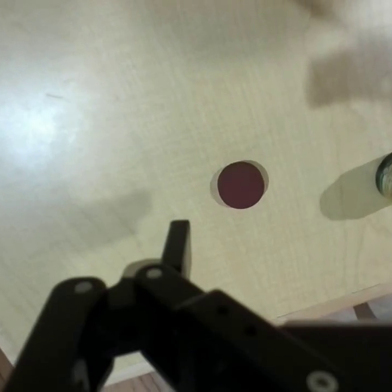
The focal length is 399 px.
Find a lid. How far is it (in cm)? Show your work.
Pixel: (241, 185)
Edge pixels: (216, 185), (265, 185)
Size in the image = 265 - 216 = 49 px
Real size ≈ 4.3 cm
Depth = focal length * real size / size in the image = 399 * 4.3 / 49 = 35.0 cm
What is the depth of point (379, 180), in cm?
34.6
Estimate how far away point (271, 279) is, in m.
0.39
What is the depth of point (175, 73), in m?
0.31
